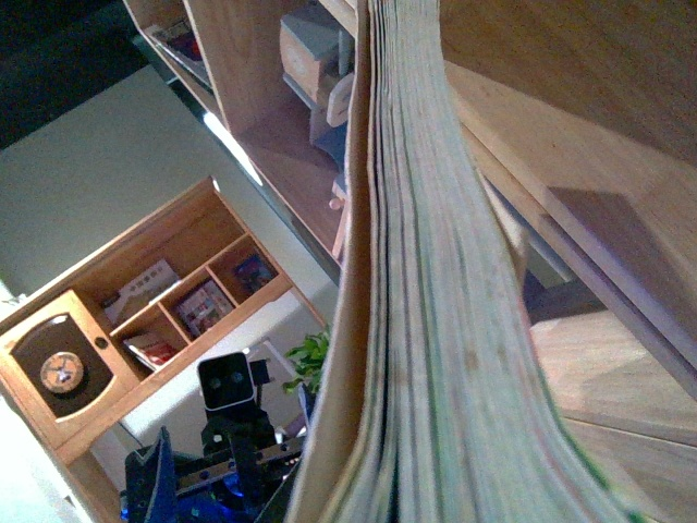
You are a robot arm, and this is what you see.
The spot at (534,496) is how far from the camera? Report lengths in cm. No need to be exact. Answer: 6 cm.
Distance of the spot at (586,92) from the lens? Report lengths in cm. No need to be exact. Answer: 28 cm.
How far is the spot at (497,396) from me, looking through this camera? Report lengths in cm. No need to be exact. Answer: 6 cm.
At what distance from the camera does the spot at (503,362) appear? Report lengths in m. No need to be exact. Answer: 0.06 m.
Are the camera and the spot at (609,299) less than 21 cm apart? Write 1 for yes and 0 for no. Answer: 0
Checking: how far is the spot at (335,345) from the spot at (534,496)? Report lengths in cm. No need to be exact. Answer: 3 cm.
